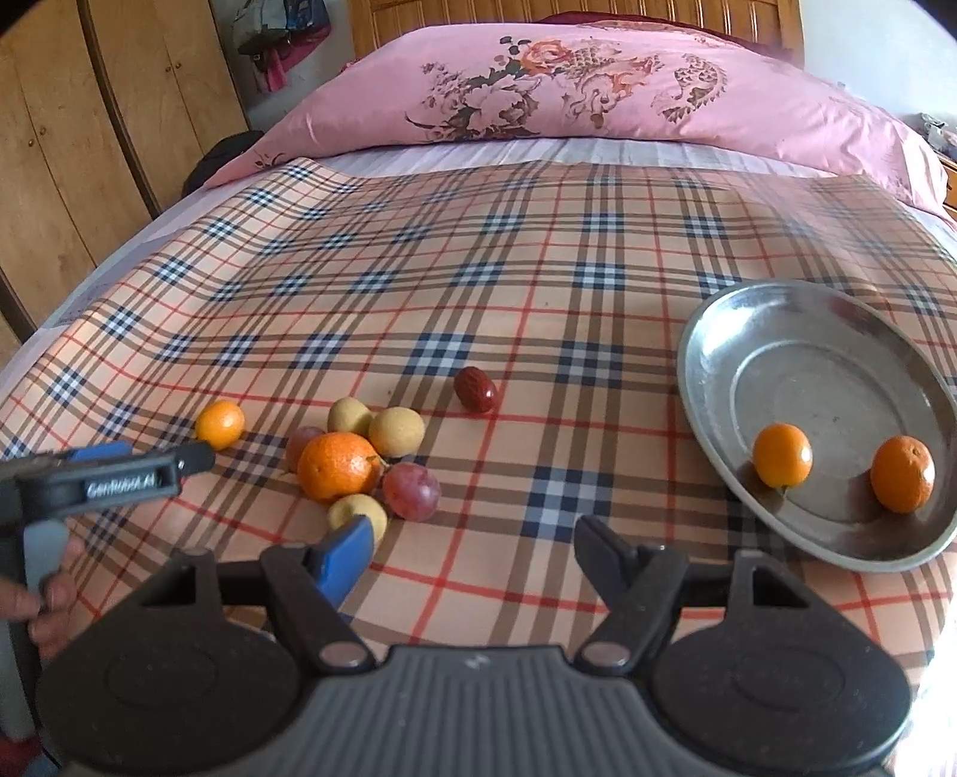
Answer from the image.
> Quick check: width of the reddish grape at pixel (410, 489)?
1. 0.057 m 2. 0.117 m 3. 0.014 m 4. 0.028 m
4
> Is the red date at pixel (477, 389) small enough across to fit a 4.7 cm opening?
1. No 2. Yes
2
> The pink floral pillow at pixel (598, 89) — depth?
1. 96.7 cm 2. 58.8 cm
2
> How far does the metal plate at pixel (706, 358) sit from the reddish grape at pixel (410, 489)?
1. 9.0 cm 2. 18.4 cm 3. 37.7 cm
2
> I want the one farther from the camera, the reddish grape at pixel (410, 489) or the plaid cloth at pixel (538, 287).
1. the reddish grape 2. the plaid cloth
2
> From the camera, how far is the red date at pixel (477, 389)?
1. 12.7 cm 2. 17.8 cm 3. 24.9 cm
3
